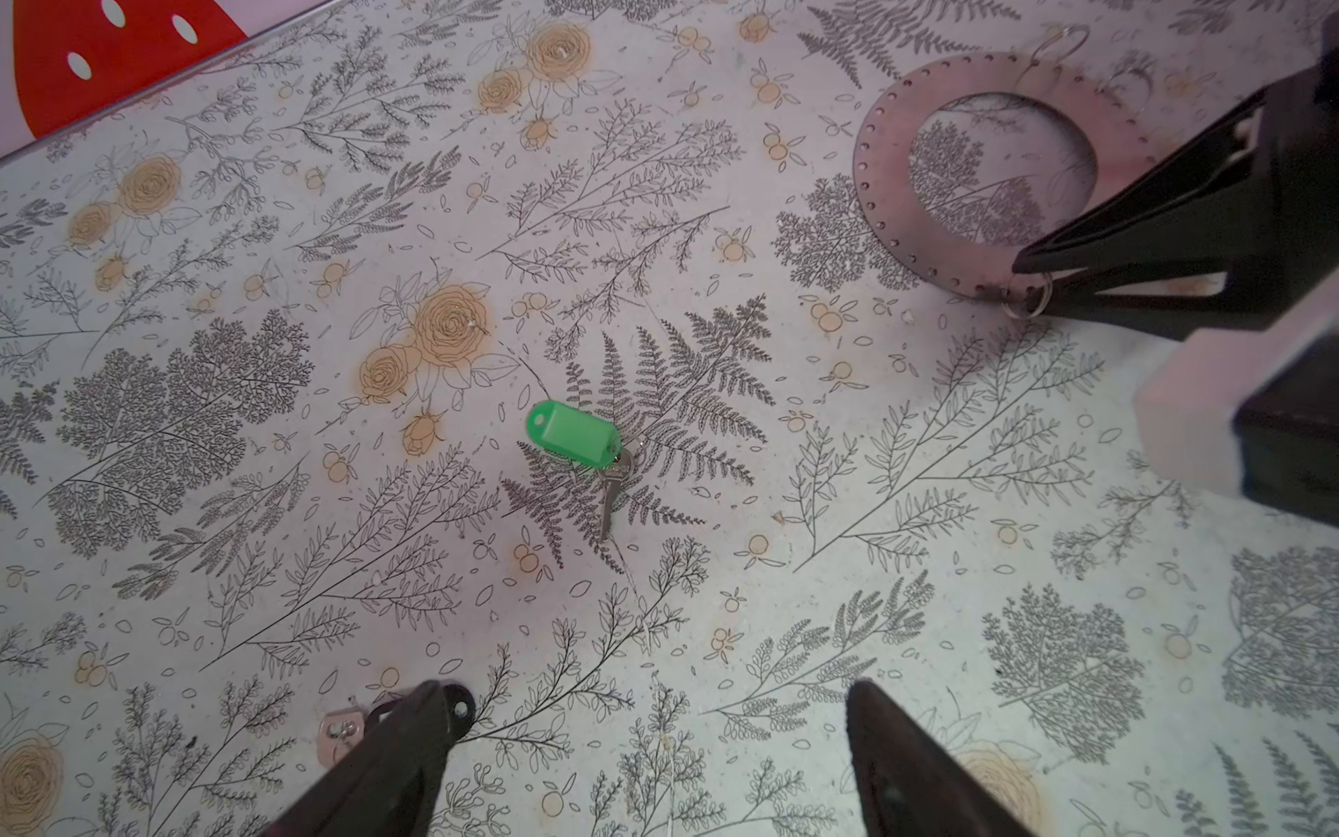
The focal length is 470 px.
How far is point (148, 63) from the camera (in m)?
0.318
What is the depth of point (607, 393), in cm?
23.3
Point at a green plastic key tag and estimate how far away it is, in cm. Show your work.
Location: (565, 431)
Opposite edges: (528, 416), (619, 452)
Size in pixels = √((619 − 528)² + (452 − 416)²) = 98 px
Physical size ≈ 4.9 cm
Distance from the camera = focal length × physical size ÷ size in pixels = 470 × 4.9 ÷ 98 = 23.5 cm
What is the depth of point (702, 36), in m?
0.275
